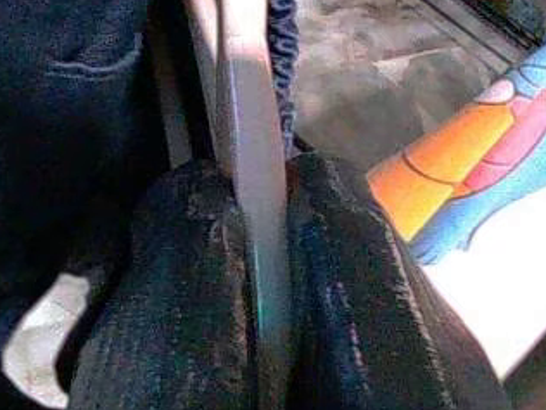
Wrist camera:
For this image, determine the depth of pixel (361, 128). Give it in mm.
1130 mm

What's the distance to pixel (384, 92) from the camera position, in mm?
1197 mm

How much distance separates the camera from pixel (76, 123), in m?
0.108 m

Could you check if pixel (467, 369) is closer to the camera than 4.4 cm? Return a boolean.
false

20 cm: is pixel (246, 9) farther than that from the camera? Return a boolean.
false

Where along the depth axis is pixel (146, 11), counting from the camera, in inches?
4.0 in

